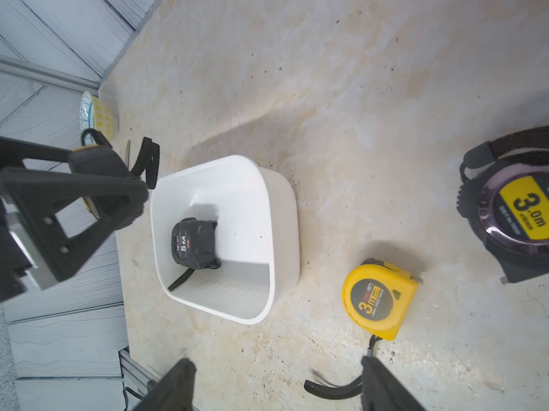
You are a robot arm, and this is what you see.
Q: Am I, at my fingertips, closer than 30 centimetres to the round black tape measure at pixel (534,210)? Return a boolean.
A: true
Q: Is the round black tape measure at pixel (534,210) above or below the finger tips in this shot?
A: above
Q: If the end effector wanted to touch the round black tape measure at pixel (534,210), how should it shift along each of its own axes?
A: 14.2 centimetres to the right; 3.6 centimetres up; 6.2 centimetres forward
